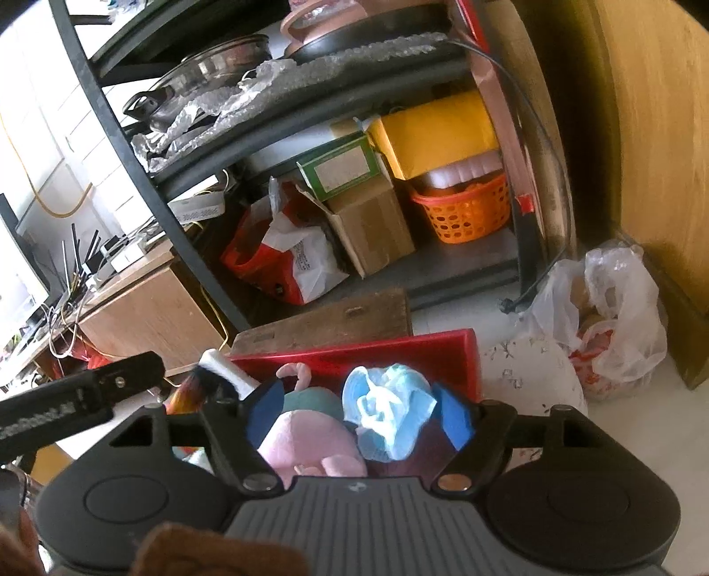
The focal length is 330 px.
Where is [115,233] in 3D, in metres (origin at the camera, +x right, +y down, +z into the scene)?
(-0.800, -0.247, 0.863)

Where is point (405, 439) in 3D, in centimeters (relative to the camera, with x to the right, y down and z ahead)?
(1.8, 4.8, 11.3)

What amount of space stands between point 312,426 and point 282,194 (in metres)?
0.55

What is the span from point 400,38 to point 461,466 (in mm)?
445

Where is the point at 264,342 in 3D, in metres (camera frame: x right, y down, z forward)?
(-0.129, 0.048, 0.449)

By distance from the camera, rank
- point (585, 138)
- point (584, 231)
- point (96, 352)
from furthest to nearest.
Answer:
point (96, 352) → point (584, 231) → point (585, 138)

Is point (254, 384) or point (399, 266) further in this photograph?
point (399, 266)

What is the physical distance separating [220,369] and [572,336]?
1.482ft

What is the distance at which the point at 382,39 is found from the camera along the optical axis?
0.32 meters

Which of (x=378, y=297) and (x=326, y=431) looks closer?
(x=326, y=431)

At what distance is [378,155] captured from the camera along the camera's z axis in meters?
0.55

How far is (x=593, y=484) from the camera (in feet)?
0.15

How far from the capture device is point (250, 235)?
62.4 cm

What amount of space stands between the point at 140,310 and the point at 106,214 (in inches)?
20.82

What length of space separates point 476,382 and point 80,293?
3.064ft

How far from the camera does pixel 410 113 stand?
17.40 inches

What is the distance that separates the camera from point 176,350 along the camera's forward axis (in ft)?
2.17

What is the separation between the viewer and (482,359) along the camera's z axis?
10.97 inches

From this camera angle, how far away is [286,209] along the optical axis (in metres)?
0.62

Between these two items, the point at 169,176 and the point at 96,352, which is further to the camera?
the point at 96,352

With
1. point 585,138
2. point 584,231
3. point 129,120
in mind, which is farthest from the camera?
point 584,231

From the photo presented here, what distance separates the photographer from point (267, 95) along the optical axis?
35.0 centimetres

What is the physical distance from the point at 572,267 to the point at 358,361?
1.475 feet
